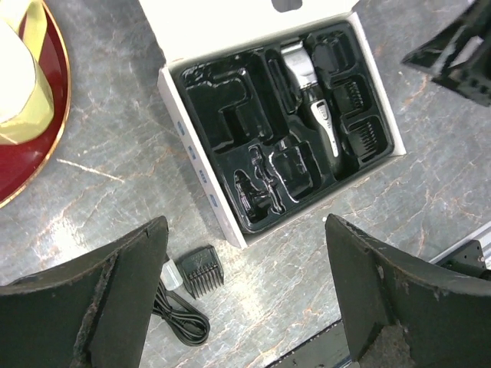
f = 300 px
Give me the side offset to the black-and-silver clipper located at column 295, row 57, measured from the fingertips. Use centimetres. right by 6.0 centimetres
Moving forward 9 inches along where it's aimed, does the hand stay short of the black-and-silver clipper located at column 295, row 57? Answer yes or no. yes
